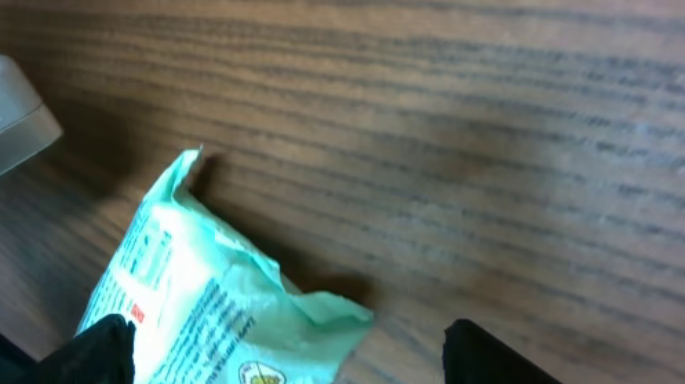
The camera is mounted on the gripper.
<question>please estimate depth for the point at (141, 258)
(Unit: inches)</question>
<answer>5.3 inches</answer>
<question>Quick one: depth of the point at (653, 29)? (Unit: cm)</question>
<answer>11.4 centimetres</answer>
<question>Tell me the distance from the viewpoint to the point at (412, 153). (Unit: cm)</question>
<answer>13.1 centimetres</answer>
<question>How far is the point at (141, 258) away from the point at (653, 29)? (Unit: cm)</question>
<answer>15.2 centimetres</answer>
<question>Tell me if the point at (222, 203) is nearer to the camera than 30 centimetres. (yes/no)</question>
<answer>yes</answer>
